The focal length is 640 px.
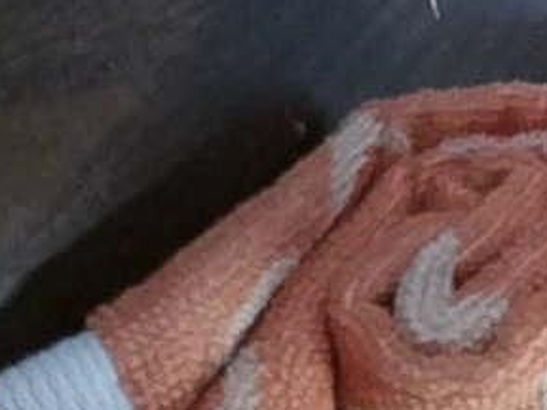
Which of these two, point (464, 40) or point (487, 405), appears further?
point (464, 40)

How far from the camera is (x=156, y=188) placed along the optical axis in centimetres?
7.9

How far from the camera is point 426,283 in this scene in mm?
72

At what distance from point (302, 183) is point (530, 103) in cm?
3.6

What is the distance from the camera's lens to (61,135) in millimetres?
68

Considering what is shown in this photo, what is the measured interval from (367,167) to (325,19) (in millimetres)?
32

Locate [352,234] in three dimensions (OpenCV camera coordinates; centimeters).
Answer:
(1.0, 0.4, 8.2)

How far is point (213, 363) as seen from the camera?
6.7cm

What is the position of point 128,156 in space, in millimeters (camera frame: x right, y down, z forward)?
(-17, -6, 75)

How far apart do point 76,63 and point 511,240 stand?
0.056 meters

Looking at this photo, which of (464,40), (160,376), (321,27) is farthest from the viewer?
(464,40)

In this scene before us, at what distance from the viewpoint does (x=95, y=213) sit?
7.2cm

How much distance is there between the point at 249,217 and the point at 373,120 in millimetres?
28

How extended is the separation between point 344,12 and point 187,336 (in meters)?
0.069

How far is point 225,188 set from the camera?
8.9 cm

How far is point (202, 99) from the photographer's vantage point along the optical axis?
0.278 ft

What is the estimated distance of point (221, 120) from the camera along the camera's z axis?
8.7cm

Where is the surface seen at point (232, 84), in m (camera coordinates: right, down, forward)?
(-0.006, -0.017, 0.089)

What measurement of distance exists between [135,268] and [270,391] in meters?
0.023

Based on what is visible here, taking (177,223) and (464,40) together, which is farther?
(464,40)

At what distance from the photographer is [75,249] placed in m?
0.070

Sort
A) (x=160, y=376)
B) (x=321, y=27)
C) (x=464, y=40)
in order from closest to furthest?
(x=160, y=376) < (x=321, y=27) < (x=464, y=40)

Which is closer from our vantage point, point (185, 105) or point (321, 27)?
point (185, 105)
